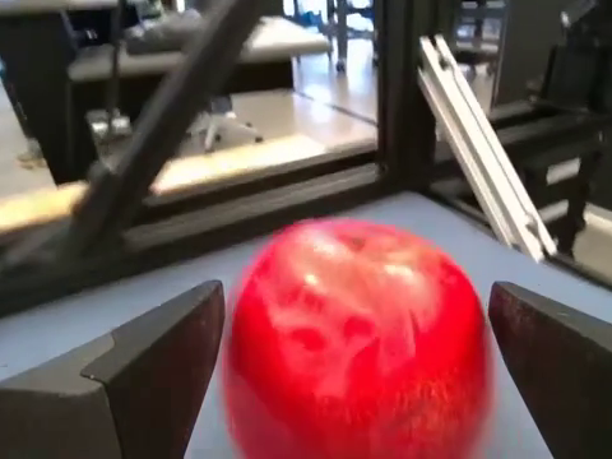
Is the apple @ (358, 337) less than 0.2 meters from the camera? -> Yes
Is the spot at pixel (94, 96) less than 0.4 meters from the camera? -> No
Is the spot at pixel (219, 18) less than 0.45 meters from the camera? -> Yes
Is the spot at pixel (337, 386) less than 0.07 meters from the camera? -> No
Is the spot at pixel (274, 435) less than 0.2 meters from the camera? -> Yes
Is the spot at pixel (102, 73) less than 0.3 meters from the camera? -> No
